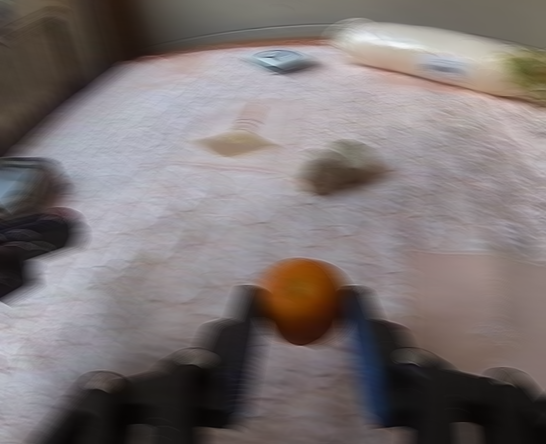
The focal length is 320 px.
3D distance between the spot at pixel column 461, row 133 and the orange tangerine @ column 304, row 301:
0.243m
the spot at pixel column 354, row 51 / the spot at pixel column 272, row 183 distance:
0.251m
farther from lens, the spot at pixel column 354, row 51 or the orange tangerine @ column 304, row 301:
The spot at pixel column 354, row 51
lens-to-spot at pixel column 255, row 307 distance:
0.108m
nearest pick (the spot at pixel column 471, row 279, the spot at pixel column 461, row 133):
The spot at pixel column 471, row 279
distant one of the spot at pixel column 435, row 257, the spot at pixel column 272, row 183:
The spot at pixel column 272, row 183
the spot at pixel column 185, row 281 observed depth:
0.184m
